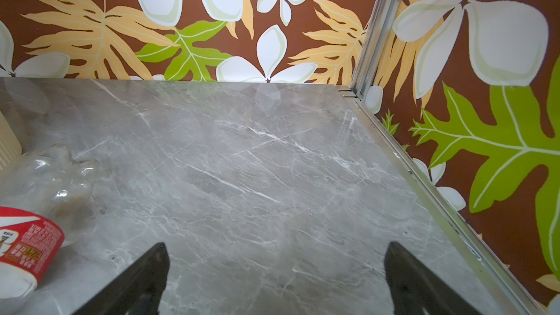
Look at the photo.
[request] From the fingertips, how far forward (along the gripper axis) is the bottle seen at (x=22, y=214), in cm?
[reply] The bottle seen at (x=22, y=214): 5.2 centimeters.
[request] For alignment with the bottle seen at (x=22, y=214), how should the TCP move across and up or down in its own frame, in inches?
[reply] It's 7.0 inches to the left and 1.2 inches down.
